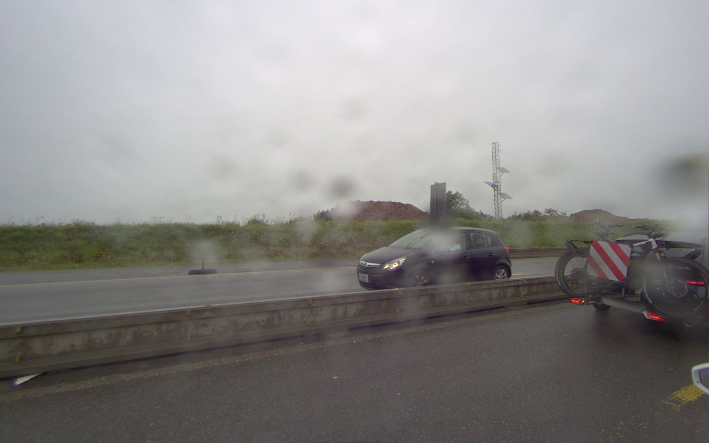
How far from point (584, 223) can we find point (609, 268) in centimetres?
64

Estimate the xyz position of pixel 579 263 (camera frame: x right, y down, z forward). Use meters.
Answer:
(3.06, 0.52, 4.99)

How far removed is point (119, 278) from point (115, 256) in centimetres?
627

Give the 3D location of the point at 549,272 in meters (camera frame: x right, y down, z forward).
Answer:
(2.69, 0.66, 5.10)

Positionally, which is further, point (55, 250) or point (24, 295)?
point (55, 250)

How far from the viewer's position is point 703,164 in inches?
169

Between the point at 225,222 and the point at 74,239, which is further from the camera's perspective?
the point at 225,222

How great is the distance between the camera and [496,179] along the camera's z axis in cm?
4656

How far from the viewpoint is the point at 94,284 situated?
27.5 ft

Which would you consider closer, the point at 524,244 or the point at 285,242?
the point at 524,244

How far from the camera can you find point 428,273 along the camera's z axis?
809 cm

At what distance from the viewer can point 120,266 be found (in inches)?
483

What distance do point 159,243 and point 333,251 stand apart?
29.0 feet

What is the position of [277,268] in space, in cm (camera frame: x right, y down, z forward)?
(-261, 138, 1190)

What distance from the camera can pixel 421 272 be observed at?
7.98 meters

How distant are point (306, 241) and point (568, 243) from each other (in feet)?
56.9

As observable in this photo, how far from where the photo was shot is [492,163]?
4703cm

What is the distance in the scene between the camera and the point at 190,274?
1015cm

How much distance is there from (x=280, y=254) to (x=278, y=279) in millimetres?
8289

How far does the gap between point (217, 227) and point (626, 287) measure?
19385mm

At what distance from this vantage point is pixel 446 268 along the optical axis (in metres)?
7.87

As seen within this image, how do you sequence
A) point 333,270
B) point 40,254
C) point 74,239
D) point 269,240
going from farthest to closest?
point 269,240
point 74,239
point 40,254
point 333,270

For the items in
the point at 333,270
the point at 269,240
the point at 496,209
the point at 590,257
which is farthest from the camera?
the point at 496,209
